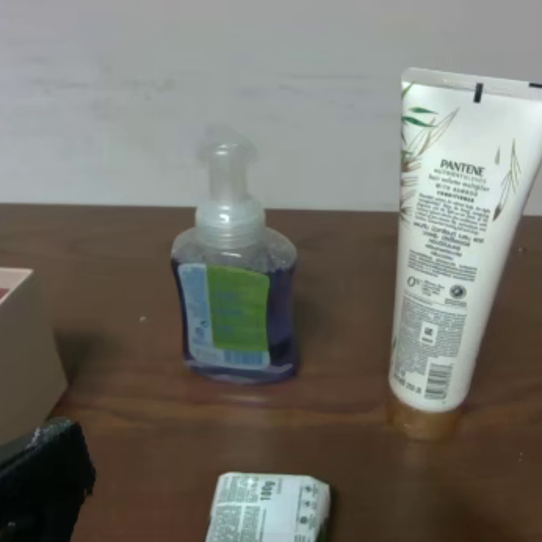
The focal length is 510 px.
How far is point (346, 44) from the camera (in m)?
0.520
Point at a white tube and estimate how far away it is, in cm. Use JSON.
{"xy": [476, 118], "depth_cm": 22.7}
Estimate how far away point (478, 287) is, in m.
0.262
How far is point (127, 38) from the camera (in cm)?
51.6
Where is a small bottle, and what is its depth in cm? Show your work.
Location: (232, 256)
Edges: (171, 257), (295, 253)
Size in the image = sqrt((295 - 171)**2 + (257 - 253)**2) = 124 px
True size ~ 7.6 cm
Distance = focal length * true size / size in the image = 510 * 7.6 / 124 = 31.3 cm
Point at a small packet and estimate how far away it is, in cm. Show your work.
Location: (271, 506)
Edges: (210, 518), (326, 518)
Size in the image = 326 - 210 = 116 px
True size ~ 5.4 cm
Distance = focal length * true size / size in the image = 510 * 5.4 / 116 = 23.7 cm
